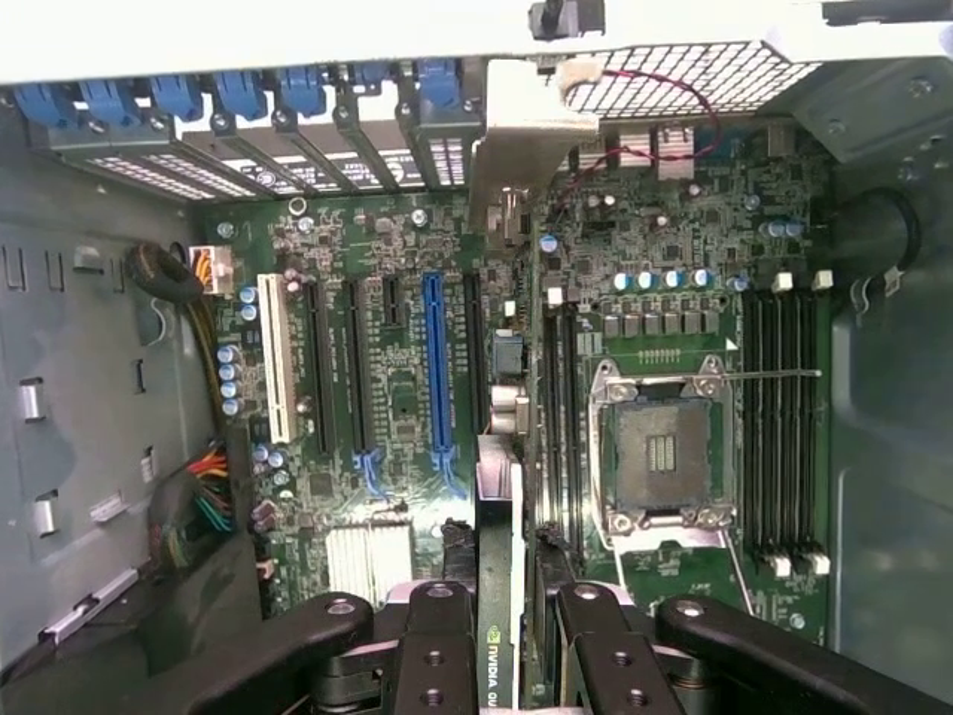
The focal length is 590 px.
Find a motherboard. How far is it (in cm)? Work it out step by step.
Position in the image: (646, 343)
Opposite edges: (222, 385), (828, 385)
Size in pixels = 828 - 222 = 606 px
Real size ≈ 31.7 cm
Distance = focal length · real size / size in pixels = 590 · 31.7 / 606 = 30.9 cm
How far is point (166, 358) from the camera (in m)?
0.27
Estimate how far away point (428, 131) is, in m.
0.20
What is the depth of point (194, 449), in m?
0.29
